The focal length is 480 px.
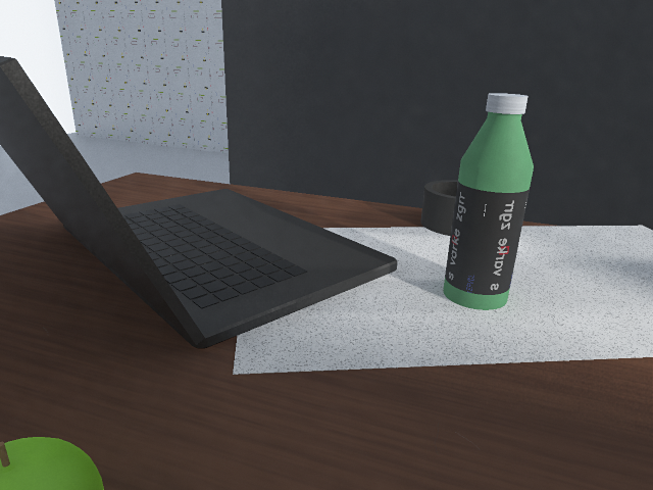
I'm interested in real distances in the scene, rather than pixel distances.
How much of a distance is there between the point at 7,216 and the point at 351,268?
1.493 ft

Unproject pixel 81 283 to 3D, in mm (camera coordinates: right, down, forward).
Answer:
(-228, 36, 445)

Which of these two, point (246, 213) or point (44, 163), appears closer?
point (44, 163)

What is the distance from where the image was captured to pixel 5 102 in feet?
0.925

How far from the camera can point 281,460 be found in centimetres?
26.1

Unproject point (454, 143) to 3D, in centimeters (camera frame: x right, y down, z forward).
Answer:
(26.1, -20.7, 97.4)

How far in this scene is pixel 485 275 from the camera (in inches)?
16.08

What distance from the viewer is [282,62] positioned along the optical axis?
3.384ft

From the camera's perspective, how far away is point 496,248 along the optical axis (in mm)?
399

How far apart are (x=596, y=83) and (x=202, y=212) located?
2.406 ft

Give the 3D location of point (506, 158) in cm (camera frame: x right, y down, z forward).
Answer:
(14.1, -6.7, 37.4)

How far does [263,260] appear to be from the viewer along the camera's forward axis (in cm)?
47.5

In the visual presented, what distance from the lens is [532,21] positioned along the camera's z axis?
0.858m

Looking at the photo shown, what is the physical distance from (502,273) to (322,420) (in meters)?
0.210

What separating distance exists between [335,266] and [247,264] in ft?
0.280

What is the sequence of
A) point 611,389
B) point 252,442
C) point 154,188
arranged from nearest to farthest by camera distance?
point 252,442, point 611,389, point 154,188

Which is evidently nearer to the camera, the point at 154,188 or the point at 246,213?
the point at 246,213

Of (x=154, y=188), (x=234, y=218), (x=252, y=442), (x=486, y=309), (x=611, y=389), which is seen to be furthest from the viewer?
(x=154, y=188)

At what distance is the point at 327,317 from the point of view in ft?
1.314

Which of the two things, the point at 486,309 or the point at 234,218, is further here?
the point at 234,218

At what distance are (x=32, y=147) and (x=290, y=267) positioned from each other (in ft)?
0.756

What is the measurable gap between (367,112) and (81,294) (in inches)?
28.88

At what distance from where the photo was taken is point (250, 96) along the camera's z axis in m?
1.082
